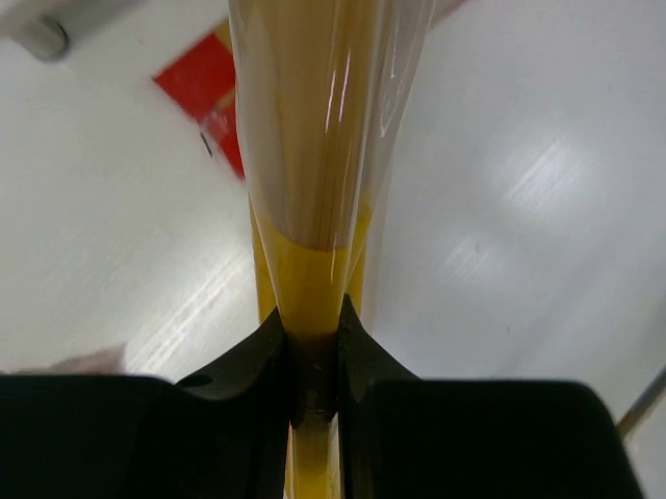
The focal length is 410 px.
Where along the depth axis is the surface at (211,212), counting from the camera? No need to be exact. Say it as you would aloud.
Twenty-eight centimetres.

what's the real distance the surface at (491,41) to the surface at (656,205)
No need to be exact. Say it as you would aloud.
Nineteen centimetres.

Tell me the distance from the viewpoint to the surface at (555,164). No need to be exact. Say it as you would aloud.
Thirty-one centimetres.

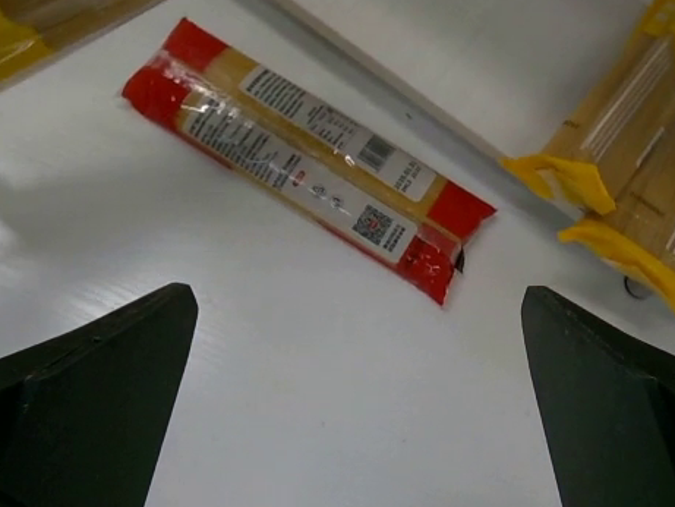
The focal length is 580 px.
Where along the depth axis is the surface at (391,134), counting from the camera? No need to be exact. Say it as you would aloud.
Forty-seven centimetres.

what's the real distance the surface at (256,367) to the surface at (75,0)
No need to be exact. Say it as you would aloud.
Twenty-five centimetres.

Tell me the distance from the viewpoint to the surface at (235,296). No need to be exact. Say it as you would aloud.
Forty-two centimetres.

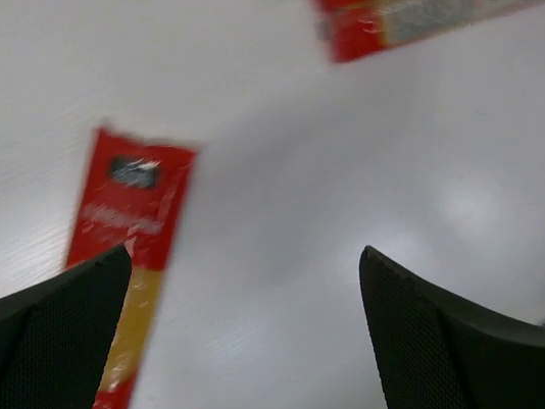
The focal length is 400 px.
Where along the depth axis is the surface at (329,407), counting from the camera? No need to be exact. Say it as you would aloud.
Forty centimetres.

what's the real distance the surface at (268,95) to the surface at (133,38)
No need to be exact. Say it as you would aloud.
Thirteen centimetres.

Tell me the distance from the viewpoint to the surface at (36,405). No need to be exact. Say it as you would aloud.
Nine centimetres.

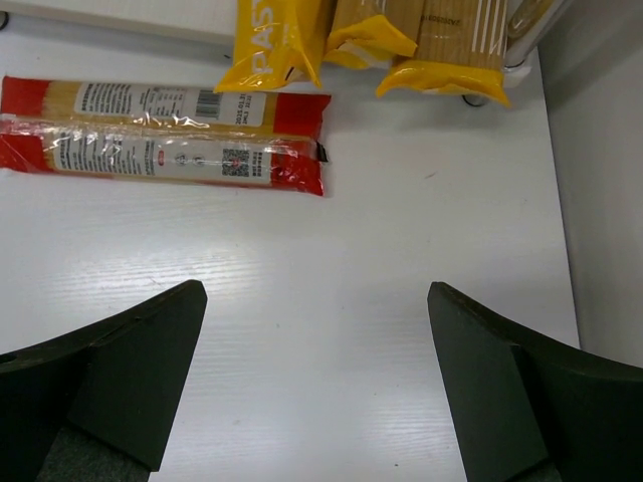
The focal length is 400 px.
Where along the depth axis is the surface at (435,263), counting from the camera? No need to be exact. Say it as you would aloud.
Thirty-five centimetres.

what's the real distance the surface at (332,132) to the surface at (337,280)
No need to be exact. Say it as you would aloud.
Thirteen centimetres.

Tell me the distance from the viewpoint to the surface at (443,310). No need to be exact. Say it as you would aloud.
Thirteen centimetres.

